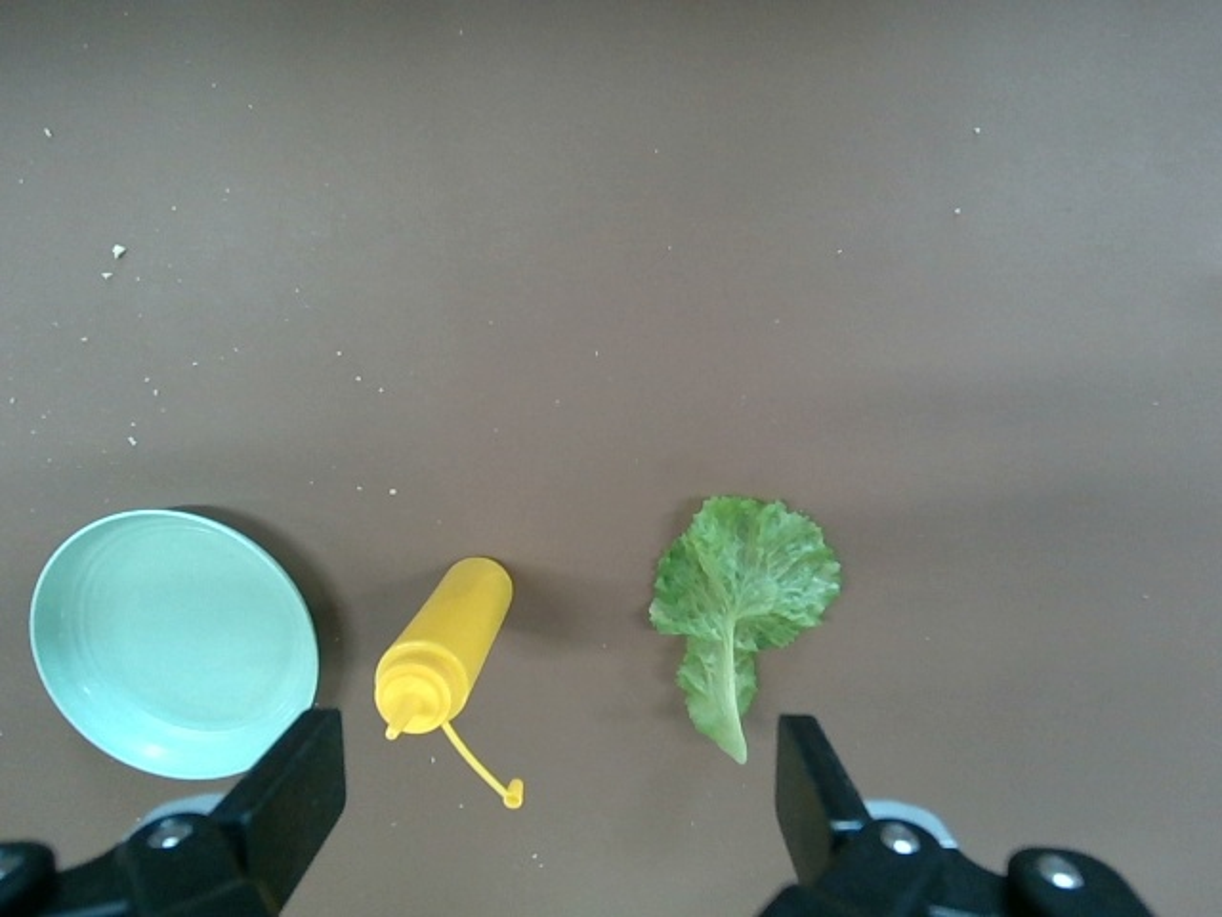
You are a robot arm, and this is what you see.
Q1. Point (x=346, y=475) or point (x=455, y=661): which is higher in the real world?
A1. Point (x=455, y=661) is higher.

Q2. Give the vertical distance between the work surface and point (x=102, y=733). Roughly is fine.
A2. Its height is 0.02 metres.

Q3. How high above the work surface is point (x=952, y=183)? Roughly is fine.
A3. Its height is 0.00 metres.

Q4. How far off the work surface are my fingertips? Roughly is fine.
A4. The tips are 0.32 metres up.

